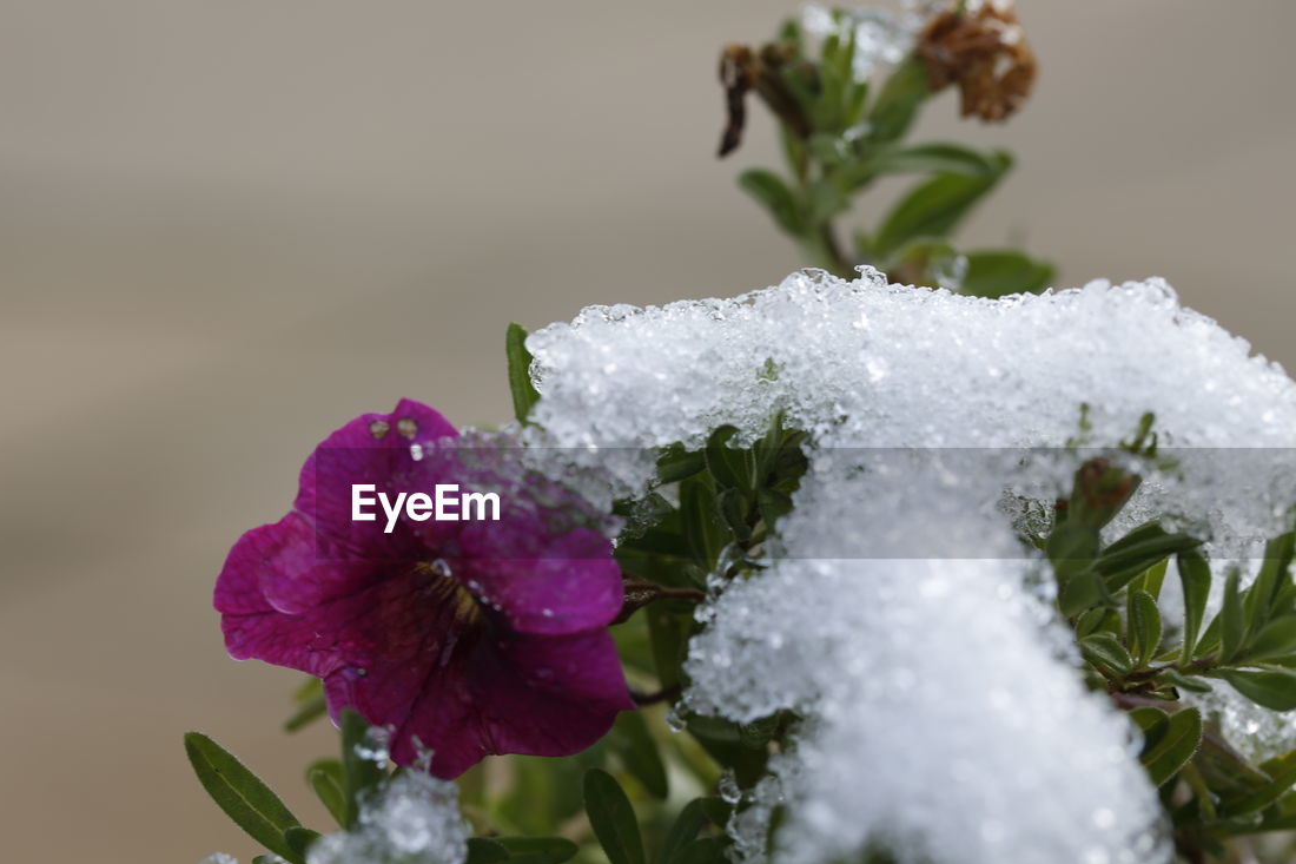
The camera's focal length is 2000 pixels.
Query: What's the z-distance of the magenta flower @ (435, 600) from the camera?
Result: 0.181 m
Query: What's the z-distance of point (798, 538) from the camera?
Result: 0.163 m
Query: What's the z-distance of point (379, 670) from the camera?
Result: 0.176 m
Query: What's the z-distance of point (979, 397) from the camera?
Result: 0.166 m
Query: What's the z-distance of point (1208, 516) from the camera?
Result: 0.168 m
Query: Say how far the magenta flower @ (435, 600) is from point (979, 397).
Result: 0.051 m
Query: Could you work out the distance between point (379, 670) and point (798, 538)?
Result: 0.039 m
